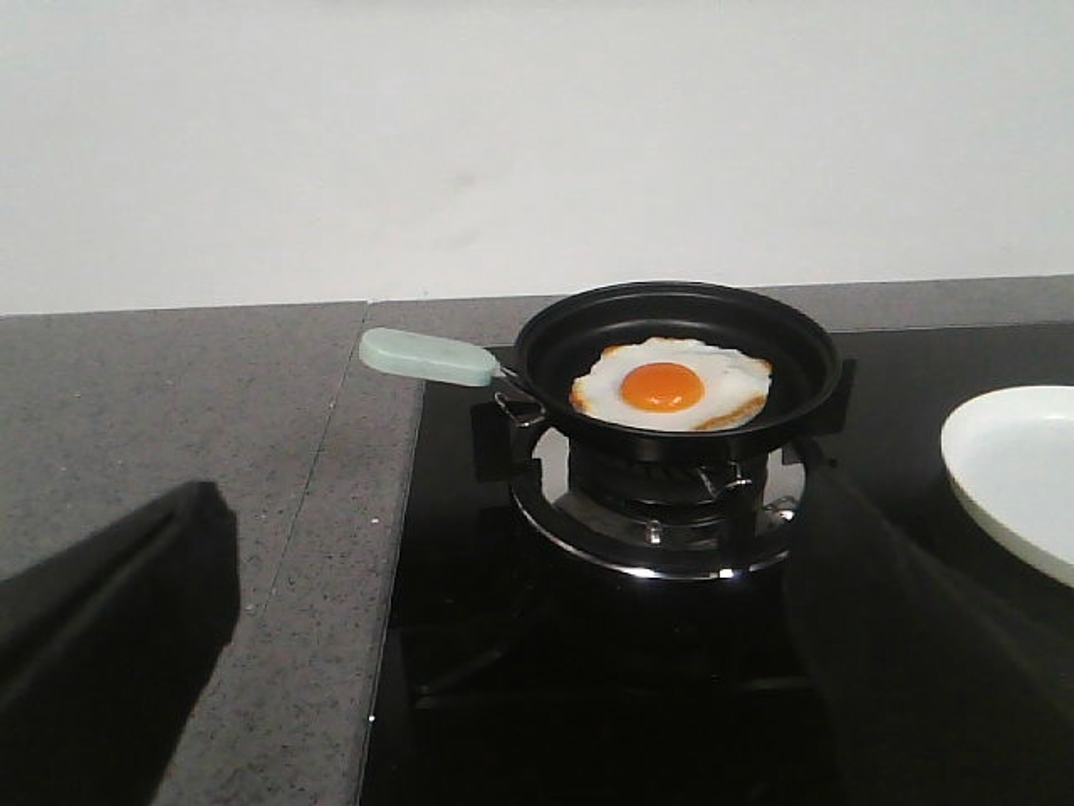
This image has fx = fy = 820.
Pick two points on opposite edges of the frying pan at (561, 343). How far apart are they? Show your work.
Physical size ≈ 22.6 cm
Edge pixels: (359, 343), (836, 387)
Apparent size = √((836 − 359)² + (387 − 343)²) = 479 px
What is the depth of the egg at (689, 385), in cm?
41.8
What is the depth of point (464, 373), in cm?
38.3
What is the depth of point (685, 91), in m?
0.64
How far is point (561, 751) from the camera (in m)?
0.32
